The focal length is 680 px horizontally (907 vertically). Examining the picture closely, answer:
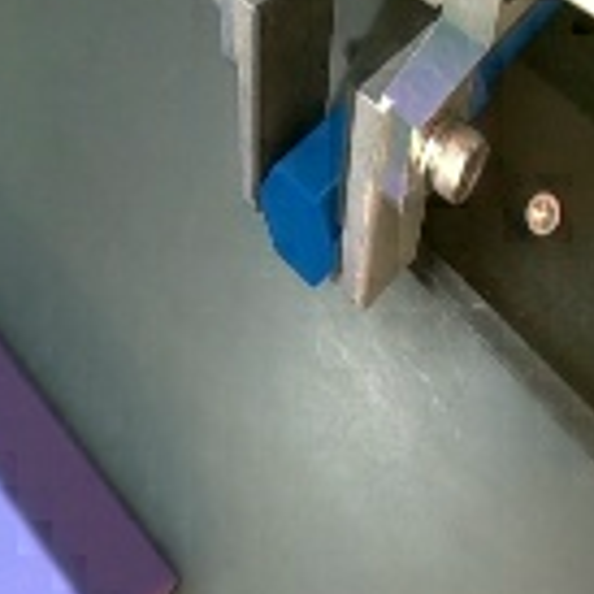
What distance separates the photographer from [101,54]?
271 millimetres

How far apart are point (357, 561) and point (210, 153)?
0.122 meters

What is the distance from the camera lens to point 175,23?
0.855 feet

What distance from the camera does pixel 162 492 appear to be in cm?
25.3

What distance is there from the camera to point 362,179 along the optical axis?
12.8cm

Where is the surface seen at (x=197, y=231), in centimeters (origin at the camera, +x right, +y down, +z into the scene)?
(-3.7, -1.8, 25.3)

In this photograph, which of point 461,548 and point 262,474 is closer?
point 461,548

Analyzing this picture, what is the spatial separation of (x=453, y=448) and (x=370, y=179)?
0.114 m

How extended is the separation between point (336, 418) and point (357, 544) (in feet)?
0.108

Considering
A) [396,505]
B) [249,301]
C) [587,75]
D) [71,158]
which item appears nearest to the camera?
[587,75]

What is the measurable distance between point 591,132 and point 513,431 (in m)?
0.072

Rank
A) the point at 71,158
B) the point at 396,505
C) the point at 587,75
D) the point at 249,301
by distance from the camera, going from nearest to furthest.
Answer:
the point at 587,75 → the point at 396,505 → the point at 249,301 → the point at 71,158

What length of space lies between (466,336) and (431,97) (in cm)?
11.6

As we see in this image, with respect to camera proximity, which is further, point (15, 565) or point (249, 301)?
point (249, 301)

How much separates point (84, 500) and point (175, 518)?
0.110ft

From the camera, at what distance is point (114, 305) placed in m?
0.263

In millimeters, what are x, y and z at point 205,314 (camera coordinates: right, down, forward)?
(-34, 5, 250)

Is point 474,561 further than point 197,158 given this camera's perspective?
No

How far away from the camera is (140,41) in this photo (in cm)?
26.5

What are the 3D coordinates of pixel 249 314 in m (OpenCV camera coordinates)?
(-0.017, 0.005, 0.245)

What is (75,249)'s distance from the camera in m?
0.270

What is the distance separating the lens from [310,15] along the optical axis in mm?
145

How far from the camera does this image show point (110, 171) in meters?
0.267
